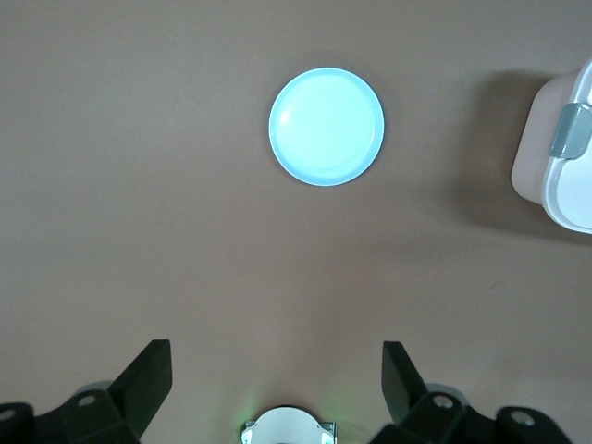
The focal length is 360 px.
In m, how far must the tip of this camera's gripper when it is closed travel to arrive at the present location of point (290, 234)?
0.479

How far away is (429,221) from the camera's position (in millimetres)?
625

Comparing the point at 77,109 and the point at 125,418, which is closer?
the point at 125,418

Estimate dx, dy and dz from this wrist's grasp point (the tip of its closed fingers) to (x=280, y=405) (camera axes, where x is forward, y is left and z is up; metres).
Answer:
(0.564, 0.027, -0.305)

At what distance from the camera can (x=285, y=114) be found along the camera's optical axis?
0.584 m

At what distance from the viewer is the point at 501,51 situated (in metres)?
0.555

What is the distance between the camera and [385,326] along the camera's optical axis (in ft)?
2.220

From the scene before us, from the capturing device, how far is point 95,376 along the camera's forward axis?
73.1 cm

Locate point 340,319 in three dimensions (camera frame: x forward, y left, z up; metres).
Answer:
(0.677, -0.079, -0.177)

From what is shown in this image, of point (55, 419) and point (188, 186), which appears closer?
point (55, 419)

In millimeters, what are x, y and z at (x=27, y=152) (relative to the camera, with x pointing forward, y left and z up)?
(626, 478, 130)

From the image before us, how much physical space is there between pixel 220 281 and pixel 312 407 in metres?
0.322

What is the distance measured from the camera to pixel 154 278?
673mm

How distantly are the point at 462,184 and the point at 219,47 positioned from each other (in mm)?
461

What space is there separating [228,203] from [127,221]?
190mm

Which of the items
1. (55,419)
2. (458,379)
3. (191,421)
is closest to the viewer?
(55,419)

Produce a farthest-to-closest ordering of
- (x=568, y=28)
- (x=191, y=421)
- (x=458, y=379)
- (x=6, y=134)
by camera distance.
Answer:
(x=191, y=421) → (x=458, y=379) → (x=6, y=134) → (x=568, y=28)

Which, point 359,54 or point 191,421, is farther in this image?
point 191,421

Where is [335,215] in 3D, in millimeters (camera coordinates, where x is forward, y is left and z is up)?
(629, -64, 19)

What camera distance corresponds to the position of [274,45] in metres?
0.568

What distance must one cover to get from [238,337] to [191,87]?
0.461 metres

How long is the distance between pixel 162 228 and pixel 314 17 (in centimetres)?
43.9

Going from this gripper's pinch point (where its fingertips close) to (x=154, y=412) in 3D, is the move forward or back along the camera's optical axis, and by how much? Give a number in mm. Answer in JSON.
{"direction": "back", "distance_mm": 32}

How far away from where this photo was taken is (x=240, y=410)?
0.736 m

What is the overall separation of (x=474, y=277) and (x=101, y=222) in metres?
0.685

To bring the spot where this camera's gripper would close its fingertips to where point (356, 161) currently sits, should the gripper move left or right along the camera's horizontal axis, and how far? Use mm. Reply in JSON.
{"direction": "right", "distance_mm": 106}

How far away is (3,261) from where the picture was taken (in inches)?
26.69
